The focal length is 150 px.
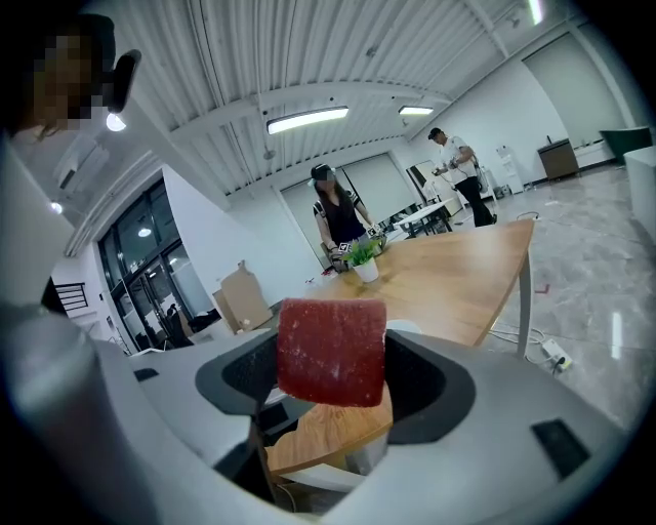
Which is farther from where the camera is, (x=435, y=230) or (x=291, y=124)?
(x=435, y=230)

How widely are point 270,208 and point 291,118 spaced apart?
207.7 centimetres

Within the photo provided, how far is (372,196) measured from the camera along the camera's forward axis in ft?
12.80

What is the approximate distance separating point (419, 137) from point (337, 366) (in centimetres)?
577.3

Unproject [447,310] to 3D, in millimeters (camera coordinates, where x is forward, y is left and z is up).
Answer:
(292, -265, -119)

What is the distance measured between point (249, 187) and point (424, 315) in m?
3.92

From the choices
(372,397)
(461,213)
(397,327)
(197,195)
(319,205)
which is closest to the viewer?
(372,397)

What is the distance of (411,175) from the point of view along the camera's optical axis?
155.59 inches

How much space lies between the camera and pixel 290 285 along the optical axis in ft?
10.96

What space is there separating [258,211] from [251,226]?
1.189ft

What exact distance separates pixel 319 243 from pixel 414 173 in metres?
3.44

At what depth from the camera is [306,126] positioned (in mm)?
2227

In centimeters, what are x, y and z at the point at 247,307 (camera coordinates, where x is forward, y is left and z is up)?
(292.0, 172.8, -103.4)

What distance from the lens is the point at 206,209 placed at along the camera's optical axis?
288.3 centimetres

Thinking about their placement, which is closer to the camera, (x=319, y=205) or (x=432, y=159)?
(x=319, y=205)

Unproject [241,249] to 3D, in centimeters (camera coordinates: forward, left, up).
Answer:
(312.0, 195.4, 17.3)

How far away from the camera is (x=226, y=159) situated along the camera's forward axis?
201.1cm

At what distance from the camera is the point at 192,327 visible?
2527 millimetres

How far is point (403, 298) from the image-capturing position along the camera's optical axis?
1.437 feet

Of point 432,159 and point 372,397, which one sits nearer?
point 372,397

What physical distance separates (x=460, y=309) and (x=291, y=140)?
3.31 meters

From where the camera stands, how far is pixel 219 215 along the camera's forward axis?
9.811 feet

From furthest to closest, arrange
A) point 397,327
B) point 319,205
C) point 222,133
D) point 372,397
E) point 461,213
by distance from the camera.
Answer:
point 461,213 → point 222,133 → point 319,205 → point 397,327 → point 372,397
